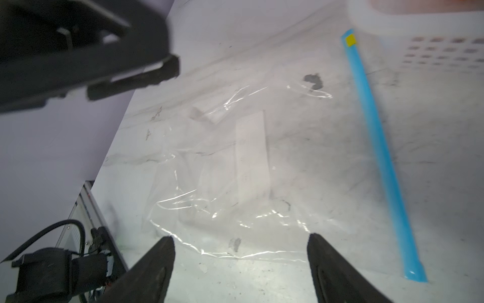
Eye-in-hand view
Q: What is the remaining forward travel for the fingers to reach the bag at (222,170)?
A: 179 mm.
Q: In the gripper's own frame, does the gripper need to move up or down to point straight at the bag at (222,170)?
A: Down.
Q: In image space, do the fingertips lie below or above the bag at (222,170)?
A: Below.
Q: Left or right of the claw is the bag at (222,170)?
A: Left.
